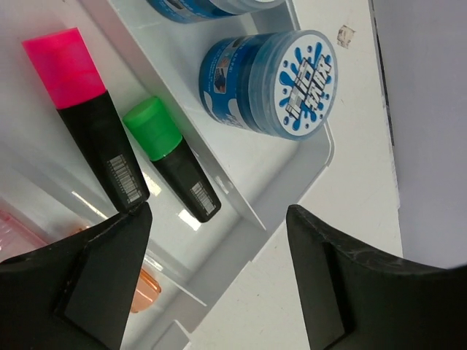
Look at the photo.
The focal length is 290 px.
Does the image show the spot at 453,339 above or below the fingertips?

below

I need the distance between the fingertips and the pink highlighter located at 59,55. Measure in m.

roughly 0.105m

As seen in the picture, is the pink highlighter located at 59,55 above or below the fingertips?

above

